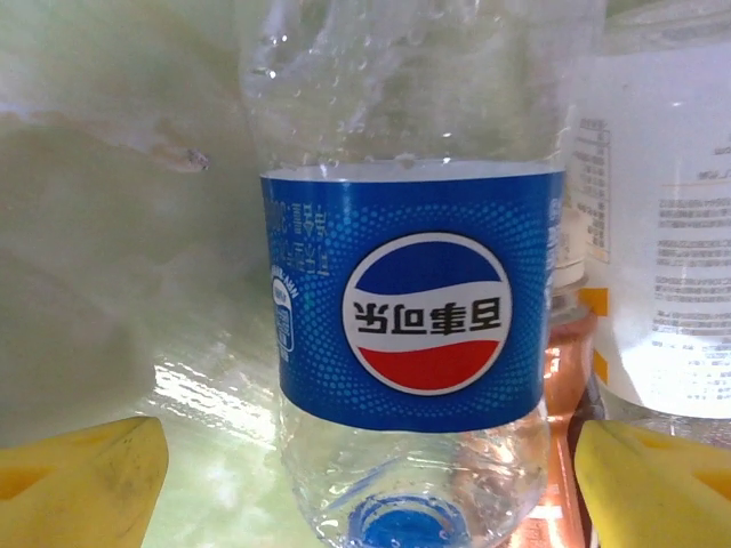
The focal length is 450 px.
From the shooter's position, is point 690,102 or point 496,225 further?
point 690,102

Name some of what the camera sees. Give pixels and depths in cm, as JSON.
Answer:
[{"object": "blue-labelled bottle", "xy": [411, 297], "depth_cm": 6.9}]

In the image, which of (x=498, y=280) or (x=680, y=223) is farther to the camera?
(x=680, y=223)

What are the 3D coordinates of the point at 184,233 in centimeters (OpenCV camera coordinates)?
(-3.9, -0.9, 9.7)

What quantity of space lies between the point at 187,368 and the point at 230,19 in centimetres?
7.7

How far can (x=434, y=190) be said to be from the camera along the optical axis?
0.213ft

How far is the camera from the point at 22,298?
8.6cm

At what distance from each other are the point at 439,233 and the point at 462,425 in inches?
1.28

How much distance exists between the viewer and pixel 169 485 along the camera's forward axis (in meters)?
0.112

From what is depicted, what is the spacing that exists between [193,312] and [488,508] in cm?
7.4

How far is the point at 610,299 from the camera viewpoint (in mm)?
119

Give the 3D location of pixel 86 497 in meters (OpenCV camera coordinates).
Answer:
(-0.045, 0.036, 0.071)

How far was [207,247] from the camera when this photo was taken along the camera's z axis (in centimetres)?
10.0

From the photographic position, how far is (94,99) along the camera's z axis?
0.083 m

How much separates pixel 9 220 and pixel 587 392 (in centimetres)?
13.8

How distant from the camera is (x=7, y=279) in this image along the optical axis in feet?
0.277

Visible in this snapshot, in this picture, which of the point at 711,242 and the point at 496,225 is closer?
the point at 496,225

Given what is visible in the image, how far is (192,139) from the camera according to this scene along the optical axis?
0.092 meters
